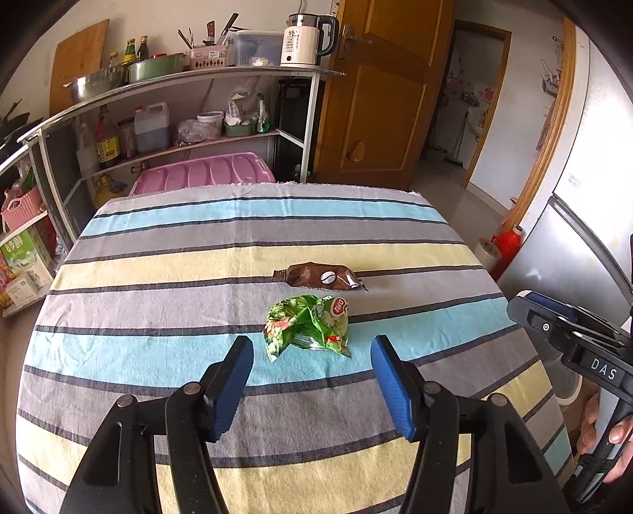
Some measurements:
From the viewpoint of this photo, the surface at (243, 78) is 721 millimetres away.
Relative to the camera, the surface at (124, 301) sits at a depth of 181 millimetres.
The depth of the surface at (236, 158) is 902 millimetres.
